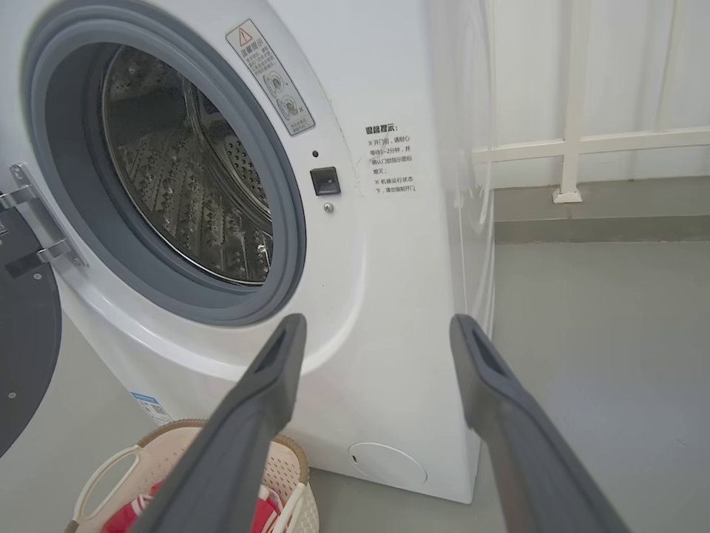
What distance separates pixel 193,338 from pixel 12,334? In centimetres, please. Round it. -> Approx. 19 centimetres
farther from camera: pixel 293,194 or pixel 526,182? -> Pixel 526,182
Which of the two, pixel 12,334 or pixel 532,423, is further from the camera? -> Pixel 12,334
